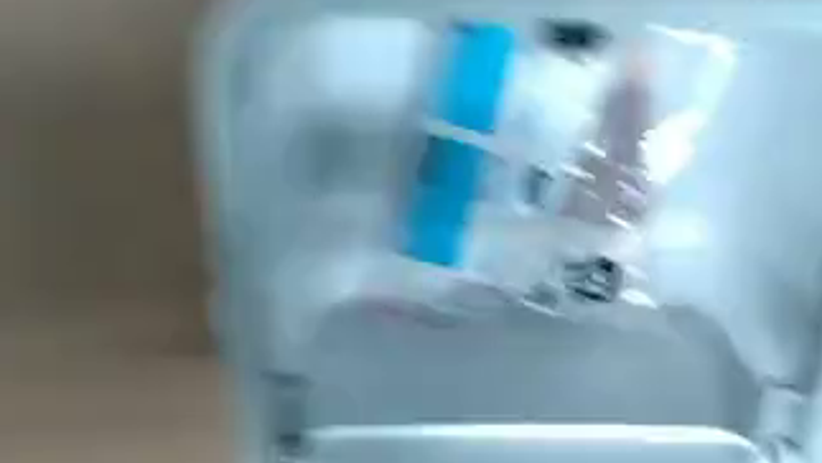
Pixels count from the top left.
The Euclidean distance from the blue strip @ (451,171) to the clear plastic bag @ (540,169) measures 2.9 cm.
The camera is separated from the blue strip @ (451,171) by 32.2 cm.
